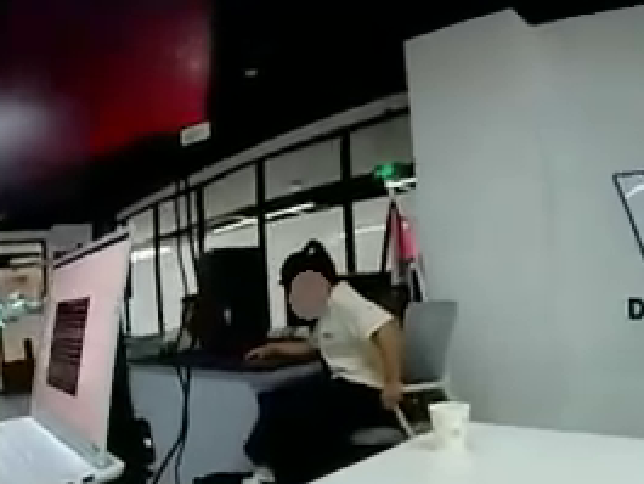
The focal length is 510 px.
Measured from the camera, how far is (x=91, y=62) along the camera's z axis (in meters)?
0.473

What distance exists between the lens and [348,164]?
4124mm

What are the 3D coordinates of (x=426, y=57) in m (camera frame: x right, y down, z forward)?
(0.593, -1.121, 2.879)

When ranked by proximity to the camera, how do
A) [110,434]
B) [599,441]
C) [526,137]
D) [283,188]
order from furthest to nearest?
[283,188] → [526,137] → [599,441] → [110,434]

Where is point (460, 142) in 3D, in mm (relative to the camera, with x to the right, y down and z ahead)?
(750, -572, 2744)

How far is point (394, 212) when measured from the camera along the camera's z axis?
2777 millimetres

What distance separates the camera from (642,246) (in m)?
2.183

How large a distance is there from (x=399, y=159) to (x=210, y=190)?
90.58 inches

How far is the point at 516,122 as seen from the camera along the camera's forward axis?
8.382 ft

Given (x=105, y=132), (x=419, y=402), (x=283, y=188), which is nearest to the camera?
(x=105, y=132)

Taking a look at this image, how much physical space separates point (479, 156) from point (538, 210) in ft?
1.421

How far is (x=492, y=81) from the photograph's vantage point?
8.653 ft

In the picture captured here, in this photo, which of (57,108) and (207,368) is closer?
(57,108)

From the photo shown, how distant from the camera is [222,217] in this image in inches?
202.22

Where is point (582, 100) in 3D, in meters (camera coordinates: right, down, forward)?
(1.336, -0.808, 2.407)

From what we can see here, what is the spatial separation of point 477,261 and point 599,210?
712 mm

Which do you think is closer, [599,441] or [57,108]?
[57,108]

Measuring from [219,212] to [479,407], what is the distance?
344.6 centimetres

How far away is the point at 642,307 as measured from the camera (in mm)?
2161

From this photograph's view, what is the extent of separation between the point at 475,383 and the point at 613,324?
82.2cm

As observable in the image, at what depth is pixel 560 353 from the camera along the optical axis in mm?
2371

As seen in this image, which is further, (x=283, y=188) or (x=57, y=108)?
(x=283, y=188)

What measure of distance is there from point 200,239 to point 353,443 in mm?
3445
